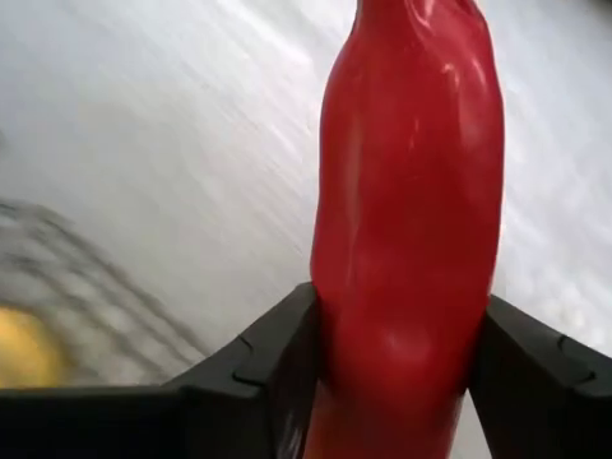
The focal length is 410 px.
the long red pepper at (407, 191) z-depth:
7.3 centimetres
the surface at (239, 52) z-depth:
22.5 centimetres
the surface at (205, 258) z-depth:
23.0 centimetres
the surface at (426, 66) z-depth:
6.9 centimetres
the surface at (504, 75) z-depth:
19.5 centimetres
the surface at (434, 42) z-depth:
6.9 centimetres
